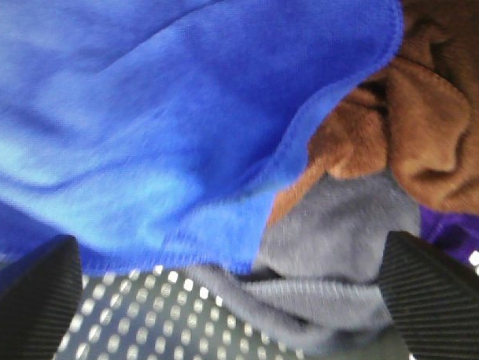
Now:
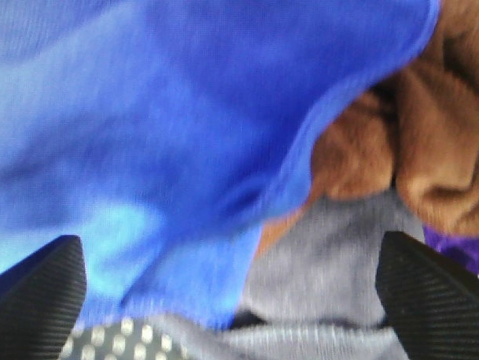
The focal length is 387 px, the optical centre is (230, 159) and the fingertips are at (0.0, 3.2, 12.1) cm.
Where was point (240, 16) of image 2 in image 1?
[256, 33]
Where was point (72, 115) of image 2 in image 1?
[132, 110]
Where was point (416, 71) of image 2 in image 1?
[404, 72]
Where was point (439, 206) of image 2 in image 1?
[426, 185]
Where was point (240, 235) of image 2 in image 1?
[249, 201]
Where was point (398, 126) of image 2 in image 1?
[388, 118]
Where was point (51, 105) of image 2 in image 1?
[117, 103]
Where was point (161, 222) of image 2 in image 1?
[199, 192]
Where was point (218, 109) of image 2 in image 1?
[241, 104]
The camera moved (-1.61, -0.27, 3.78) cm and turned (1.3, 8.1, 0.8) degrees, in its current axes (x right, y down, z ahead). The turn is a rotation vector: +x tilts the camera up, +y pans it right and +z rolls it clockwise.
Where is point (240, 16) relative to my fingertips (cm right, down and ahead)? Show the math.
Same point in image 1: (256, 33)
Lens distortion: small
Corrected for the turn = (256, 33) rotated by (-1.3, -8.1, -0.8) degrees = (200, 43)
Parallax in x = 200 - 240 = -40 px
Pixels from centre = 200 - 230 = -30 px
Depth = (focal length * move right - pixels from centre * move ahead) / parallax = (387 * (-1.61) - (-30) * 3.78) / (-40) = (-623.07 - (-113.4)) / (-40) = -509.67 / (-40) = 12.7 cm
Right of the camera = (x - centre x) * depth / focal length = (240 - 230) * 12.7 / 387 = 0.3 cm
Down from the camera = (y - centre y) * depth / focal length = (16 - 159) * 12.7 / 387 = -4.7 cm
From the fingertips = (right, down, depth) - fingertips = (0.3, -4.7, 12.7) - (0.0, 3.2, 12.1) = (0.3, -7.9, 0.6) cm
Is that point where the fingertips would close? no
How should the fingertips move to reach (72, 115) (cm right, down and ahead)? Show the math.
Same point in image 1: (132, 110)
Lens distortion: small
Corrected for the turn = (132, 110) rotated by (-1.3, -8.1, -0.8) degrees = (71, 119)
Parallax in y = 119 - 115 = 4 px, too small to triangulate
Depth by eye ≈ 13.4 cm
Right of the camera = (x - centre x) * depth / focal length = (72 - 230) * 13.4 / 387 = -5.5 cm
Down from the camera = (y - centre y) * depth / focal length = (115 - 159) * 13.4 / 387 = -1.5 cm
From the fingertips = (right, down, depth) - fingertips = (-5.5, -1.5, 13.4) - (0.0, 3.2, 12.1) = (-5.5, -4.7, 1.3) cm
Is that point where the fingertips would close? no
